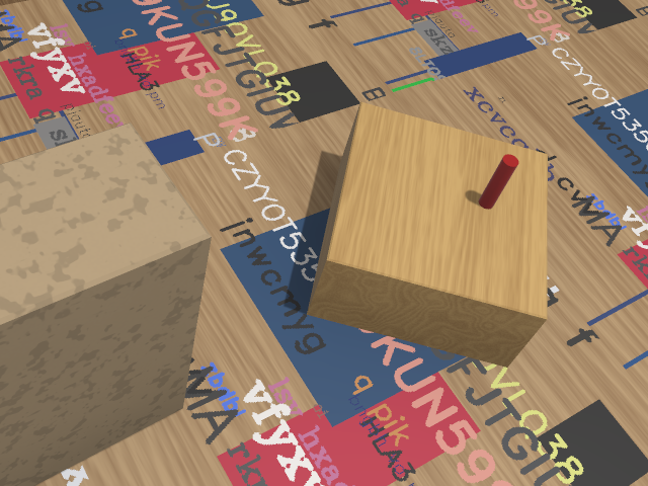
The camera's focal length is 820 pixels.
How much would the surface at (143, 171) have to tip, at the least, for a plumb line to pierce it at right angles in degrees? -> 0 deg.
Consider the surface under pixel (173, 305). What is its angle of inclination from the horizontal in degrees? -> 90 deg.
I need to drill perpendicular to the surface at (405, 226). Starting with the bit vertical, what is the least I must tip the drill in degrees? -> 0 deg.
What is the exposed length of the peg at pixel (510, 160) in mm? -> 21 mm.
